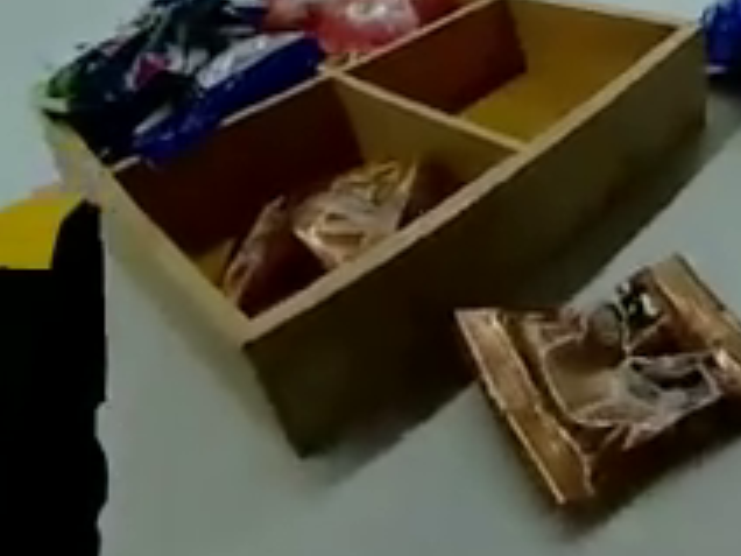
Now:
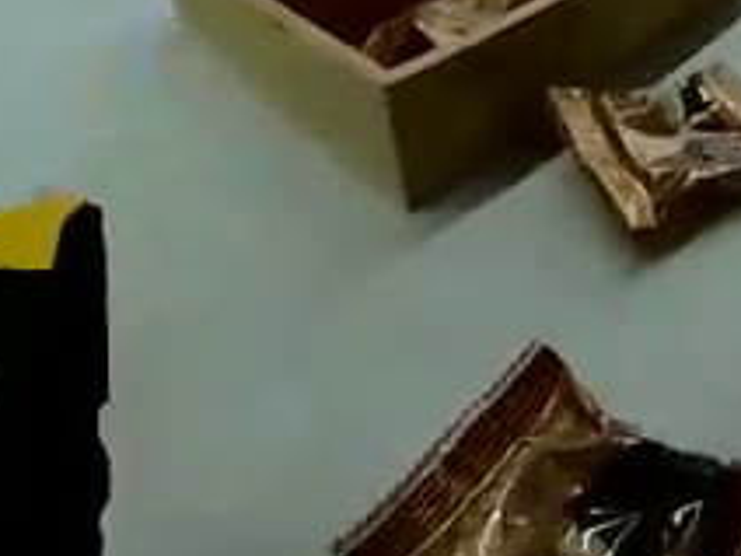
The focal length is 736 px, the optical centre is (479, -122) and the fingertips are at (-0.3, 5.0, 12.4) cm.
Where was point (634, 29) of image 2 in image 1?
[566, 207]
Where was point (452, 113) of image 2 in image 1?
[336, 357]
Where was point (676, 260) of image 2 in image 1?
[620, 523]
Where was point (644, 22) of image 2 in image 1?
[578, 197]
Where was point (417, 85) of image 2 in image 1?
[287, 333]
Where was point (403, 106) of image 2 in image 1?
[272, 358]
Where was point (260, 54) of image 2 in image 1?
[129, 251]
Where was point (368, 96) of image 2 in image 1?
[231, 347]
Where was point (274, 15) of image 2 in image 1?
[132, 217]
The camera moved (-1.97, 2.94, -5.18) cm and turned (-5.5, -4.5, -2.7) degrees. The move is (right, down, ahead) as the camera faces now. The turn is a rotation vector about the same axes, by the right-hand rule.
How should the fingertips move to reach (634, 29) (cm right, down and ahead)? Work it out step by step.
In image 1: (566, 207)
Lens distortion: too large to triangulate
Depth by eye ≈ 27.1 cm
Right of the camera ≈ 5.9 cm
Down from the camera ≈ 5.7 cm
Offset = (right, down, depth) - fingertips = (5.9, 5.7, 27.1) - (-0.3, 5.0, 12.4) = (6.2, 0.7, 14.7) cm
Between the fingers? no
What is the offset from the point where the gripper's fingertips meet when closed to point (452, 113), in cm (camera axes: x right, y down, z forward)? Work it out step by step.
In image 1: (336, 357)
Lens distortion: too large to triangulate
Depth by eye ≈ 21.4 cm
Right of the camera ≈ -0.8 cm
Down from the camera ≈ 7.1 cm
Offset = (right, down, depth) - fingertips = (-0.8, 7.1, 21.4) - (-0.3, 5.0, 12.4) = (-0.5, 2.1, 9.0) cm
Between the fingers? no
